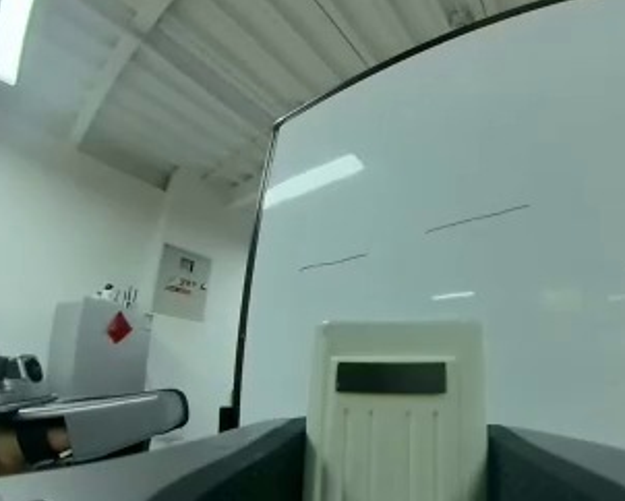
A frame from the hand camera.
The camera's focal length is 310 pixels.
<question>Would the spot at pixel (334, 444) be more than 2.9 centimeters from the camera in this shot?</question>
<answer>Yes.</answer>
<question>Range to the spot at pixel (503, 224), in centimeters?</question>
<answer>Approximately 24.9 centimeters.</answer>
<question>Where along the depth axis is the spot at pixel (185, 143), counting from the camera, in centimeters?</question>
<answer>Approximately 243.7 centimeters.</answer>
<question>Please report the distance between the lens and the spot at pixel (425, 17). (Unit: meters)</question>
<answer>Approximately 1.230 meters.</answer>
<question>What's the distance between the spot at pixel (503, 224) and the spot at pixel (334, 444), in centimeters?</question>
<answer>Approximately 25.6 centimeters.</answer>
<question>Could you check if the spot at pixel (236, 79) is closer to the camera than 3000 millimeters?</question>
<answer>Yes.</answer>
